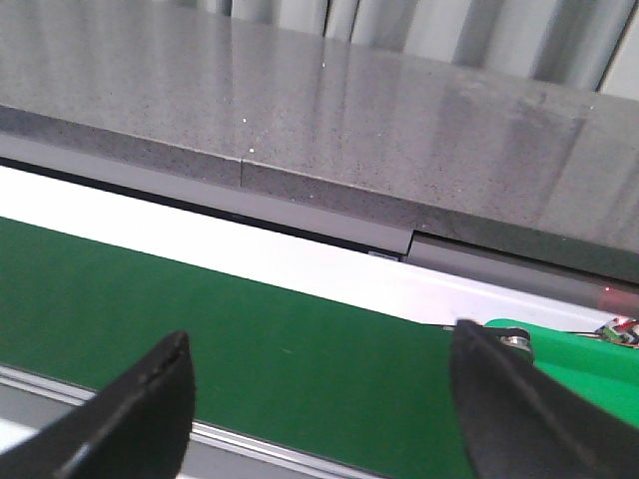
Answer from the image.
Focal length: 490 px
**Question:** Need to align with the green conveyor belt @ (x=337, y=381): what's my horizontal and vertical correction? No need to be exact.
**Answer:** Right: 1 cm, then down: 17 cm

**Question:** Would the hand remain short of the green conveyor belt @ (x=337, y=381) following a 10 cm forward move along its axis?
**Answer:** Yes

